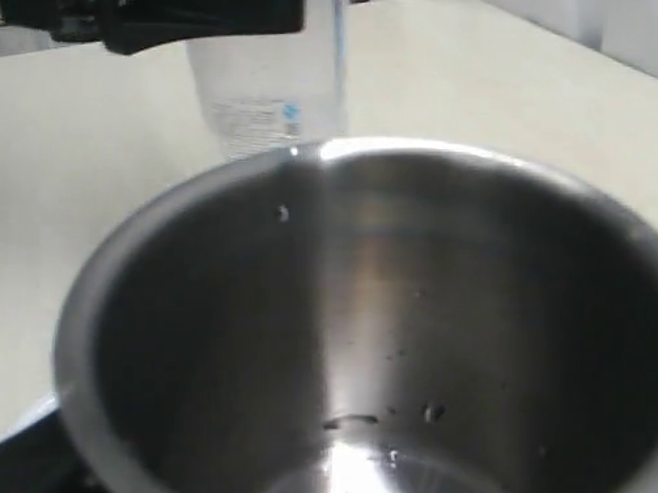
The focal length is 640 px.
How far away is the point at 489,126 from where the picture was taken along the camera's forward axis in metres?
0.458

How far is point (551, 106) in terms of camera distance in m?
0.481

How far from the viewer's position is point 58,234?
37.0 cm

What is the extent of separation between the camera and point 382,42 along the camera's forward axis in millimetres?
606

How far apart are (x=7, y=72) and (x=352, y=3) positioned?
806mm

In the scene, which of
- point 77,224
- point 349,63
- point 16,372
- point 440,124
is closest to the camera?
point 16,372

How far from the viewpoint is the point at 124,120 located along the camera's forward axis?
48.4cm

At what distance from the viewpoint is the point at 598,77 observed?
0.521 meters

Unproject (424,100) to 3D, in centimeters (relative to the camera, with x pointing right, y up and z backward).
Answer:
(7.5, 11.5, -50.0)

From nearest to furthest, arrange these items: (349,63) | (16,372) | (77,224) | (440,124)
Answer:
(16,372) → (77,224) → (440,124) → (349,63)

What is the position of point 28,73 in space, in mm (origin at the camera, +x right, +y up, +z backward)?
(-259, 150, -566)

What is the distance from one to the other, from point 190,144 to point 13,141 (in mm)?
125

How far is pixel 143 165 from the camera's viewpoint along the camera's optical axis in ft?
1.413

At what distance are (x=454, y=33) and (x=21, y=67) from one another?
39.8cm

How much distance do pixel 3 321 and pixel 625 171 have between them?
0.361m

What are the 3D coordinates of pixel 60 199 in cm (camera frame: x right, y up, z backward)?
(-16.3, 2.9, -40.0)

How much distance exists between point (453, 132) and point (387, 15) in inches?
10.95

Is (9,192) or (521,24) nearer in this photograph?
(9,192)

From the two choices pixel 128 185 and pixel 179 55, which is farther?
pixel 179 55

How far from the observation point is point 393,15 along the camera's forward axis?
67.4 centimetres

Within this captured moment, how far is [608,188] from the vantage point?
387 mm

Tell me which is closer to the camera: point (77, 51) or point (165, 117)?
point (165, 117)

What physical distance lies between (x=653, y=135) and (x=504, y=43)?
0.652 ft
